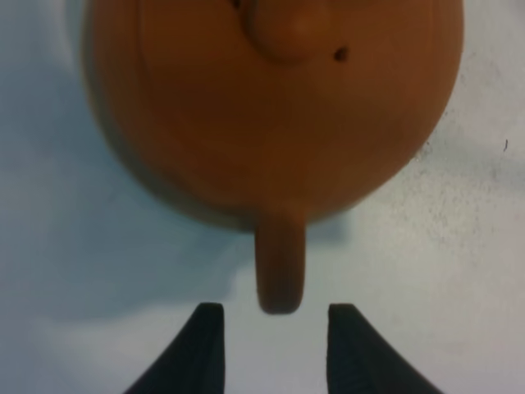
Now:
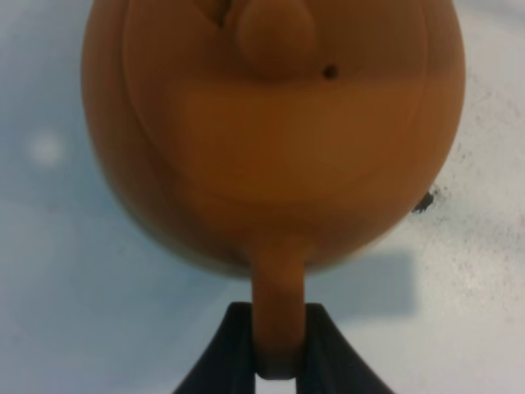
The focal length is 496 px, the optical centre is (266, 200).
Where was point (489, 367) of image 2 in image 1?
[455, 305]
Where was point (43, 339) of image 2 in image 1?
[33, 285]
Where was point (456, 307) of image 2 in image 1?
[429, 252]
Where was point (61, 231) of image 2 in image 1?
[49, 179]
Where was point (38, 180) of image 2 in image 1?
[23, 125]
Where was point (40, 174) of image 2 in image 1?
[26, 119]
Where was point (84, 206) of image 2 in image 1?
[74, 153]
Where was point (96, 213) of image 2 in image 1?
[86, 160]
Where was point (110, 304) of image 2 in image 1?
[102, 251]
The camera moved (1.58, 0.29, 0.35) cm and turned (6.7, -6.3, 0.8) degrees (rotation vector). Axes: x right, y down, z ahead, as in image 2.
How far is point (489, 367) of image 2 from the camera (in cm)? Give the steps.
In image 1: (455, 305)
Lens distortion: small
With the camera's turn undone = (455, 305) rotated by (-6.7, 6.3, -0.8) degrees = (530, 371)
Shift in x = 530 - 489 = 41 px
Pixels from centre = 530 - 266 = 264 px
Depth = (focal length * move right - pixels from centre * move ahead) / shift = (496 * 1.58 - 264 * 0.35) / 41 = (783.68 - 92.4) / 41 = 691.28 / 41 = 16.9 cm
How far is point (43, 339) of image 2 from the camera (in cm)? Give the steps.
In image 1: (33, 285)
Lens distortion: small
With the camera's turn undone = (33, 285) rotated by (-6.7, 6.3, -0.8) degrees = (93, 344)
Shift in x = 93 - 43 = 50 px
Pixels from centre = 93 - 266 = -173 px
Depth = (focal length * move right - pixels from centre * move ahead) / shift = (496 * 1.58 - (-173) * 0.35) / 50 = (783.68 - (-60.55)) / 50 = 844.23 / 50 = 16.9 cm
